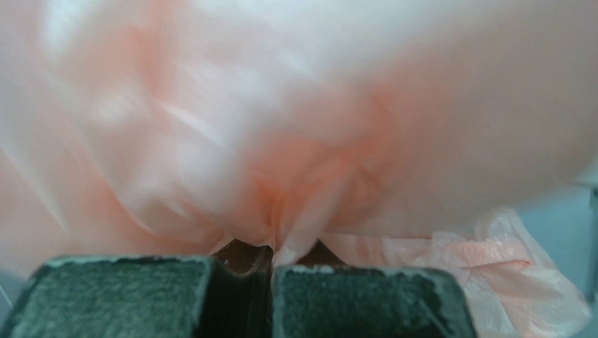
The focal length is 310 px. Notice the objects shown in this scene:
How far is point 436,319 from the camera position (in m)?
0.030

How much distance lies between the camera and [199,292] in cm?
3.3

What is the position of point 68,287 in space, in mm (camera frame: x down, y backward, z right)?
(13, -32, -25)

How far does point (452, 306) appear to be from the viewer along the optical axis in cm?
3.1

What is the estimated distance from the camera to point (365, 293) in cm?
3.2

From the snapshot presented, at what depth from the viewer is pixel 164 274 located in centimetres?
3.4

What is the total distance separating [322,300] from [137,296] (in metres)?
0.019

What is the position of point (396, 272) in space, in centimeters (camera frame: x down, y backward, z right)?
(1.1, -3.4, 1.1)

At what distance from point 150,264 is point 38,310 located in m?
0.011

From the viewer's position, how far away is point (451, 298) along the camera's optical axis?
0.032 m

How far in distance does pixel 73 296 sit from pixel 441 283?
0.039 m

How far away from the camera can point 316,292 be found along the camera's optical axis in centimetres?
3.2

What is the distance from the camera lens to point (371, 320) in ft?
0.100

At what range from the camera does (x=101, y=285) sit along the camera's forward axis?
0.106ft

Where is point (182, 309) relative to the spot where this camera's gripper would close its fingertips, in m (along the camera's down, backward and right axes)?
(-0.003, 0.118, -0.006)

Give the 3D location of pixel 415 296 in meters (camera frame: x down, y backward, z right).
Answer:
(0.013, -0.032, 0.012)
